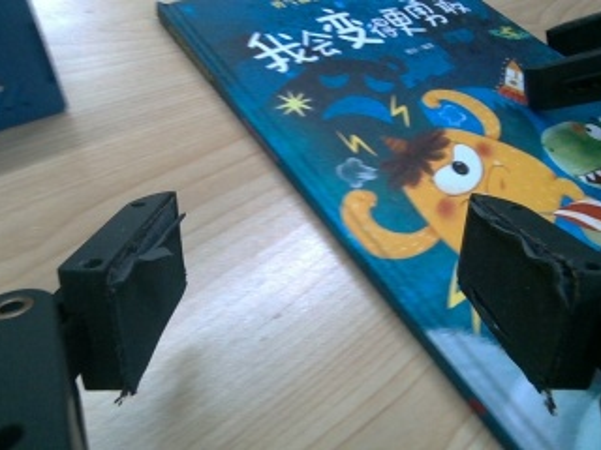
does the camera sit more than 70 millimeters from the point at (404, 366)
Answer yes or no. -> Yes.
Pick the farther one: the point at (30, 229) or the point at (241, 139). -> The point at (241, 139).
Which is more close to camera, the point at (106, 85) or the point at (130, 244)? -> The point at (130, 244).
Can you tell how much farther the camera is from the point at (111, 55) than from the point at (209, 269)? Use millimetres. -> Approx. 57 millimeters.
